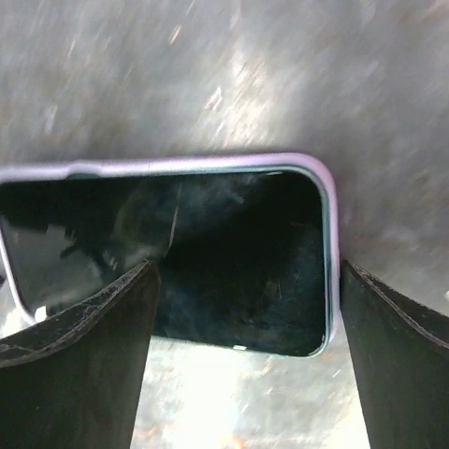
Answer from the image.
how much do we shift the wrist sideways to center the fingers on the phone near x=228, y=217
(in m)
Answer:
0.007 left
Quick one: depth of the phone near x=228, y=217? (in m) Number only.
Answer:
0.151
